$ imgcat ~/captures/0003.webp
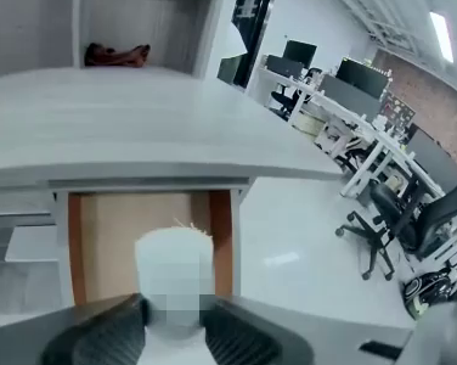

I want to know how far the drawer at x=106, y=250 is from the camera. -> 17 centimetres
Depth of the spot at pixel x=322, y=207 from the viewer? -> 165 centimetres
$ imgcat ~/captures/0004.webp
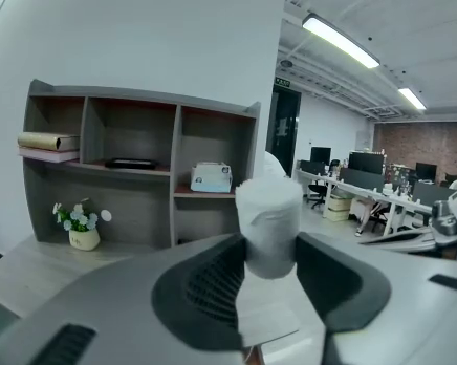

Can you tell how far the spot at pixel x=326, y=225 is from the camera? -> 238 centimetres
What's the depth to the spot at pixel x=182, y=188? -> 57 centimetres
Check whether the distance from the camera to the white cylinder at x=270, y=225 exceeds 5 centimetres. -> yes
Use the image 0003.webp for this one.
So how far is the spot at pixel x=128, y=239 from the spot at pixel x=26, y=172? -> 14 centimetres
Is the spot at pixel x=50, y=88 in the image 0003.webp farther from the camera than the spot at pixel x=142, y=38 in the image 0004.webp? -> no
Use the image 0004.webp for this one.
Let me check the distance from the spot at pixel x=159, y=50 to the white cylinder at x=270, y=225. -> 71 centimetres
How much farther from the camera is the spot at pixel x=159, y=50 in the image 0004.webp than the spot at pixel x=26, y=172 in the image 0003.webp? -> 42 centimetres
